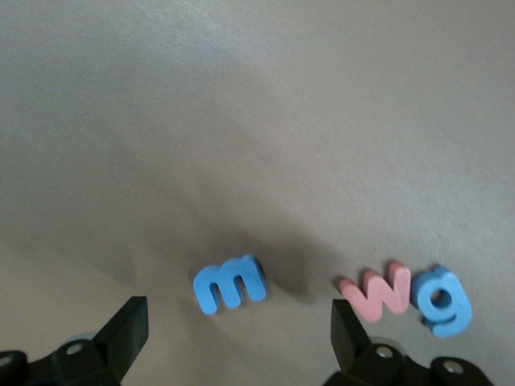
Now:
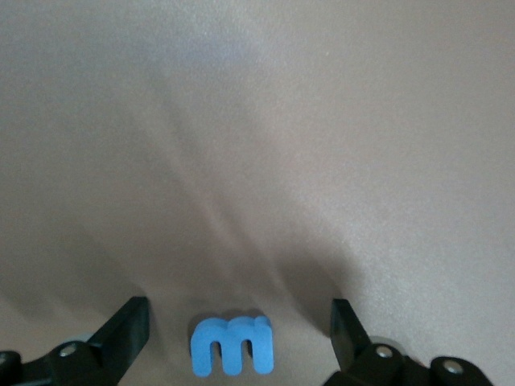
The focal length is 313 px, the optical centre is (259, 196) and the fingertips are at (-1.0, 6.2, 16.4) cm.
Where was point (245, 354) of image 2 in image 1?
[239, 287]
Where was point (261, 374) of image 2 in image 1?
[258, 301]
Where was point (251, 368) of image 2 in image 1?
[248, 297]
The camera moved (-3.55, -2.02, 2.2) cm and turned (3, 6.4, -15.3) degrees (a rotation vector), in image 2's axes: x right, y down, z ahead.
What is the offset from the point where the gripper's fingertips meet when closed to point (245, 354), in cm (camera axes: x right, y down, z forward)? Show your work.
Match in image 1: (239, 287)
Lens distortion: small
With the camera's turn undone = (239, 287) rotated by (-3, -6.4, 15.3) degrees = (177, 293)
Shift in x = 177 - 245 = -68 px
Pixels from centre = 177 - 259 = -82 px
Depth = (focal length * move right - pixels from centre * move ahead) / shift = (313 * (-3.55) - (-82) * 2.2) / (-68) = (-1111.15 - (-180.4)) / (-68) = -930.75 / (-68) = 13.7 cm
Right of the camera = (x - centre x) * depth / focal length = (245 - 259) * 13.7 / 313 = -0.6 cm
Down from the camera = (y - centre y) * depth / focal length = (354 - 196) * 13.7 / 313 = 6.9 cm
Offset = (right, down, depth) - fingertips = (-0.6, 6.9, 13.7) - (-1.0, 6.2, 16.4) = (0.4, 0.7, -2.7) cm
Is that point where the fingertips would close? maybe
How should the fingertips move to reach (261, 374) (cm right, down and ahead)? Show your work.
Match in image 1: (258, 301)
Lens distortion: small
With the camera's turn undone = (258, 301) rotated by (-3, -6.4, 15.3) degrees = (192, 312)
Shift in x = 192 - 261 = -69 px
Pixels from centre = 192 - 259 = -67 px
Depth = (focal length * move right - pixels from centre * move ahead) / shift = (313 * (-3.55) - (-67) * 2.2) / (-69) = (-1111.15 - (-147.4)) / (-69) = -963.75 / (-69) = 14.0 cm
Right of the camera = (x - centre x) * depth / focal length = (261 - 259) * 14.0 / 313 = 0.1 cm
Down from the camera = (y - centre y) * depth / focal length = (374 - 196) * 14.0 / 313 = 8.0 cm
Offset = (right, down, depth) - fingertips = (0.1, 8.0, 14.0) - (-1.0, 6.2, 16.4) = (1.1, 1.8, -2.4) cm
Is that point where the fingertips would close? maybe
